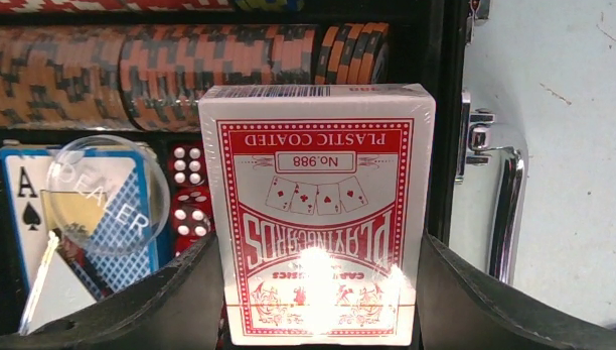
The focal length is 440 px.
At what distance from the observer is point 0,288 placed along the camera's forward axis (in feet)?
0.633

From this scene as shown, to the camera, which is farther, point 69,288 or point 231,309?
point 69,288

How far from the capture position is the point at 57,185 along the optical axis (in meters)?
0.181

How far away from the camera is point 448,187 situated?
0.153 metres

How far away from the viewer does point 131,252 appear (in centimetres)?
18.5

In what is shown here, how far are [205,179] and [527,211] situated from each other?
13.9 cm

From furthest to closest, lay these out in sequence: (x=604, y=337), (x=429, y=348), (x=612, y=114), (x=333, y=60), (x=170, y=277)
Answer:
(x=612, y=114)
(x=333, y=60)
(x=429, y=348)
(x=170, y=277)
(x=604, y=337)

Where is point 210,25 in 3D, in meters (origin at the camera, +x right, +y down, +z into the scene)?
(-0.035, -0.053, 0.158)

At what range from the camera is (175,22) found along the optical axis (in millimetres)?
165

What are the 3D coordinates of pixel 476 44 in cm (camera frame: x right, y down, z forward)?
(6.9, -5.3, 17.7)

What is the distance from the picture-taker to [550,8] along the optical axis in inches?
6.70

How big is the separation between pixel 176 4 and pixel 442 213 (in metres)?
0.119

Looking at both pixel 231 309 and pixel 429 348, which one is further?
pixel 231 309

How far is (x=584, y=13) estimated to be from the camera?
0.553ft

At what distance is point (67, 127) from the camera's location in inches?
6.83

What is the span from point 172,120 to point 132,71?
21 mm

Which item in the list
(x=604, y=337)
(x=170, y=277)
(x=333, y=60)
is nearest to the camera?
(x=604, y=337)

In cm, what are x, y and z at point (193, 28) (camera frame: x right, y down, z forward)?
(-4.0, -5.1, 15.6)

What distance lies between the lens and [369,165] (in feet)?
0.408

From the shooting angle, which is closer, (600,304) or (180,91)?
(180,91)

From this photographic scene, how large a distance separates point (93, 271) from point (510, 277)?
18.5 cm

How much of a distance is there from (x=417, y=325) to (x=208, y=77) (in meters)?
0.116

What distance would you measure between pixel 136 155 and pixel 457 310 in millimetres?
135
